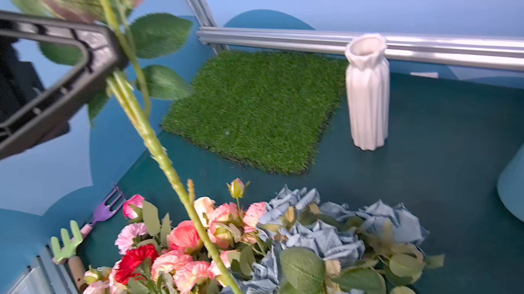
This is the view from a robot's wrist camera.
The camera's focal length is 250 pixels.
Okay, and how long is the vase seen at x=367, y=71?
17.2 centimetres.
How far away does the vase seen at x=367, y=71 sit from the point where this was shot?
34.0 centimetres.
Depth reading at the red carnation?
41.6 centimetres.
